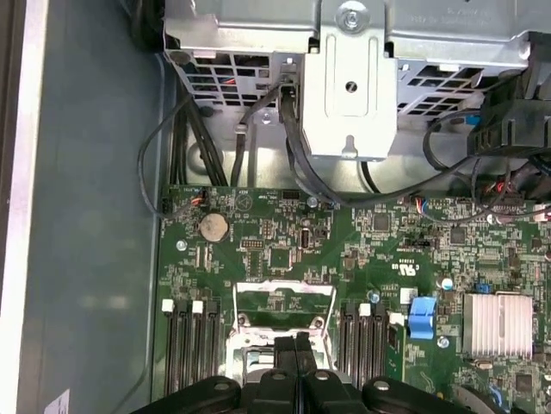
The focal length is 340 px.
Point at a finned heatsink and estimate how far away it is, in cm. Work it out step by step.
Location: (496, 321)
Opposite edges: (464, 325), (531, 327)
Size in pixels = √((531 - 464)² + (327 - 325)²) = 67 px
True size ≈ 4.7 cm
Depth = focal length × true size / size in pixels = 340 × 4.7 / 67 = 23.9 cm
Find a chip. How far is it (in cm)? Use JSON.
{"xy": [381, 220], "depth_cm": 25.3}
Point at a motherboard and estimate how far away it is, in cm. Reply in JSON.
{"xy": [435, 306], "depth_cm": 25.0}
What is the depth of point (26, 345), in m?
0.111
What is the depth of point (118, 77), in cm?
17.2
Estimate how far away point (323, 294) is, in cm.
24.9
